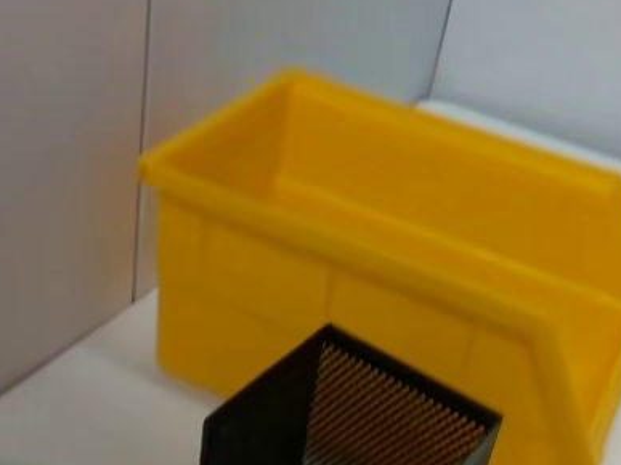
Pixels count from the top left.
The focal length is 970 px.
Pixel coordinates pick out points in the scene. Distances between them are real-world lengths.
The estimated distance from the spot at pixel [474, 334] to the spot at pixel [82, 406] is 19.2 cm.
Along the camera's viewing axis, the spot at pixel [474, 334] is 38.0 cm out.
The actual distance between the spot at pixel [352, 161] and the spot at pixel [217, 137] is close to 8.7 cm.
